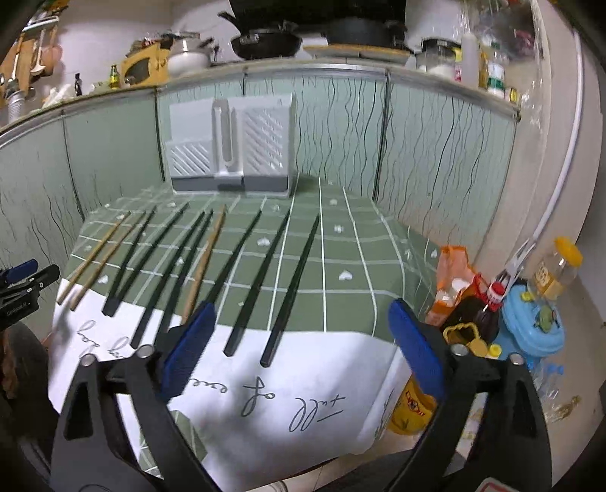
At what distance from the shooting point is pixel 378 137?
1.969 feet

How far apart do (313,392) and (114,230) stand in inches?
14.94

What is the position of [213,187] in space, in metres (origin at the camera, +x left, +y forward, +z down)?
(0.162, 0.404, -0.102)

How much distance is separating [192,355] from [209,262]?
187 millimetres

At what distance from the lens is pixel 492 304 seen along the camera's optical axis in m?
0.39

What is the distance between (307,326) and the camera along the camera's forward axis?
19.0 cm

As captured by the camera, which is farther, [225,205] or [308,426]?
[225,205]

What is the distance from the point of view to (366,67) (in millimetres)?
500

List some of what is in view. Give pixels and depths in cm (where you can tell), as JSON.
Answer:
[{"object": "blue container", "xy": [530, 326]}, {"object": "table", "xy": [352, 242], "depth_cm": 30.2}]

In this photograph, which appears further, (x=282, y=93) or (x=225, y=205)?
(x=282, y=93)

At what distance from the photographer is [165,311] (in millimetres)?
187

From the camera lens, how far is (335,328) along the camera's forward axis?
0.19m

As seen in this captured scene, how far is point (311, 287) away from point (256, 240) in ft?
0.34

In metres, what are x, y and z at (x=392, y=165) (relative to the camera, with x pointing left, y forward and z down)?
(-0.268, 0.620, -0.224)

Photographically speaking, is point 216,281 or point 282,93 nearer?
point 216,281

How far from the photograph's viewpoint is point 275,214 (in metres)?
0.35

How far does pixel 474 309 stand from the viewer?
0.42 m

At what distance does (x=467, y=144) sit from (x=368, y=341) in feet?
2.14
